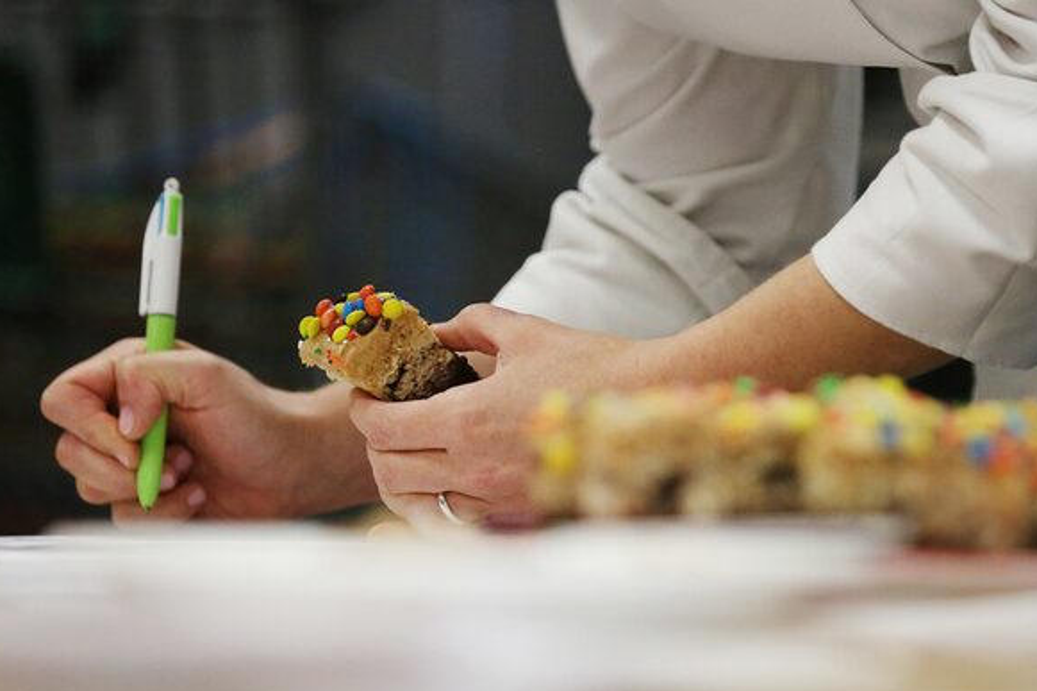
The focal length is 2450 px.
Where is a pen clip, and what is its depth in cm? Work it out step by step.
Pixel: (149, 256)
Endpoints: (141, 315), (161, 193)
Span in pixels = √((161 − 141)² + (315 − 193)²) = 124 px
Physical span ≈ 5.2 cm
Depth = focal length × physical span ÷ span in pixels = 2450 × 5.2 ÷ 124 = 102.7 cm
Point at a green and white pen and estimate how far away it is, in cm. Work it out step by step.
Pixel: (159, 318)
Endpoints: (149, 507), (166, 179)
Span in pixels = √((166 − 149)² + (507 − 179)²) = 328 px
Physical span ≈ 13.9 cm
Depth = focal length × physical span ÷ span in pixels = 2450 × 13.9 ÷ 328 = 103.8 cm
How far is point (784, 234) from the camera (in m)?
1.20
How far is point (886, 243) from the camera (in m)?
0.89
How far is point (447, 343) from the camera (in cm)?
97.0
